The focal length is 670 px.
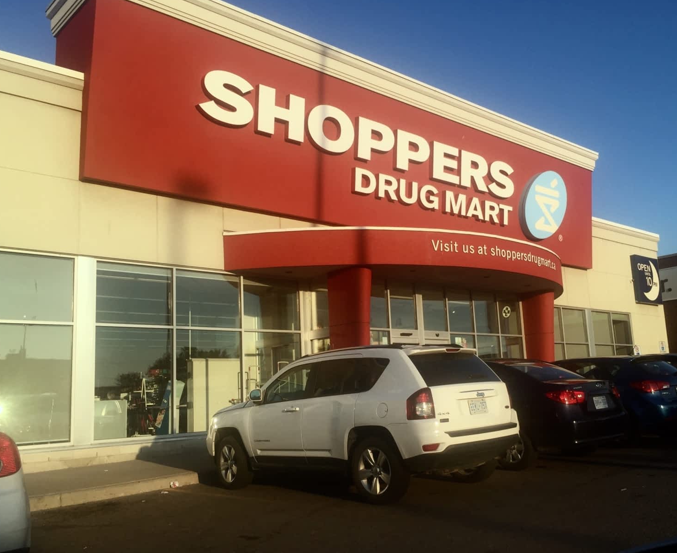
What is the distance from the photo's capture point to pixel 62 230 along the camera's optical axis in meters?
12.6

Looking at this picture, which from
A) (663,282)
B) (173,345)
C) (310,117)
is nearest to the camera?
(173,345)

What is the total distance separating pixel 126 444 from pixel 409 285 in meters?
8.57

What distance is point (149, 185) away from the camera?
13.6 meters

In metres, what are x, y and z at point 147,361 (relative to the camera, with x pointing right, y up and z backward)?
(-3.88, -1.72, -13.50)

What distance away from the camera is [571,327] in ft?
78.4

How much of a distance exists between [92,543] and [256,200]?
981 cm

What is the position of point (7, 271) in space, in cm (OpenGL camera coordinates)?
(-599, 8, -1208)

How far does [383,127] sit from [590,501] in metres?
12.5

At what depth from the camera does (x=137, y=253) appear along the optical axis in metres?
13.5

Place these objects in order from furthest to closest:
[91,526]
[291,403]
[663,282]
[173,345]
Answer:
[663,282]
[173,345]
[291,403]
[91,526]

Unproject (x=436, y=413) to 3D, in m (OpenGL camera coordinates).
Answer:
(1.08, -1.51, -7.33)

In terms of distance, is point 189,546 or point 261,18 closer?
point 189,546

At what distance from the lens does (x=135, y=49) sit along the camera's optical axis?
13689 mm

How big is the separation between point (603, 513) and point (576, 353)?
18.7 m

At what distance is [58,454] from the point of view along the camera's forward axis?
470 inches

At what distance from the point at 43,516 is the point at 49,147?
7298 millimetres

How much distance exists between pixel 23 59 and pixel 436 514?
11.0 metres

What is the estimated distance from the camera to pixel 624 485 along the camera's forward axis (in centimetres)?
803

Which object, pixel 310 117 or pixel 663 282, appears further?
pixel 663 282

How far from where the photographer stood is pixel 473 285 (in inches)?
752

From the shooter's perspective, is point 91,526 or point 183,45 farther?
point 183,45

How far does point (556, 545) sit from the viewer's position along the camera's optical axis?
546cm
